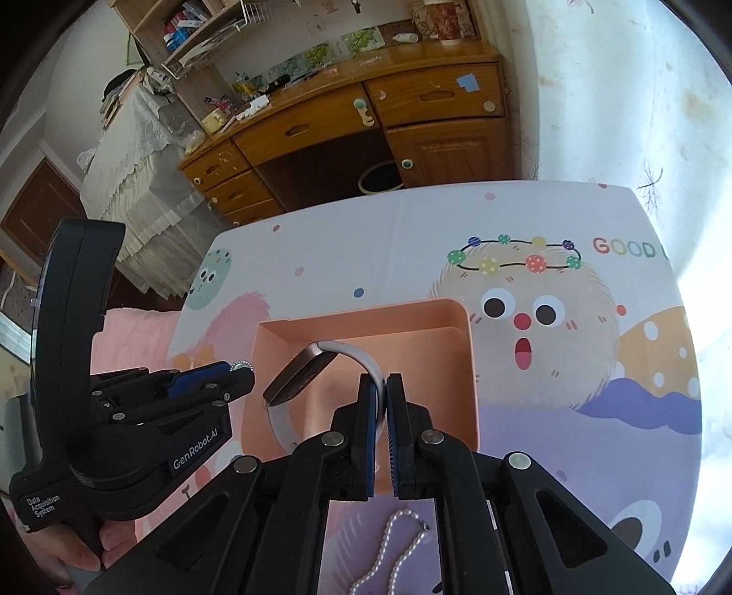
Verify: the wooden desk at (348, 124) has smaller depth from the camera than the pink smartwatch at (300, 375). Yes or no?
no
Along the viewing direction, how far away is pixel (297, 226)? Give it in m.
0.364
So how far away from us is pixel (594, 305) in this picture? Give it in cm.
18.8
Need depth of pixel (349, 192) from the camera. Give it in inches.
49.5
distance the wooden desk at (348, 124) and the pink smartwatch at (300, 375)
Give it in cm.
77.1
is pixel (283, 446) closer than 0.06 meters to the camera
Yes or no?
no
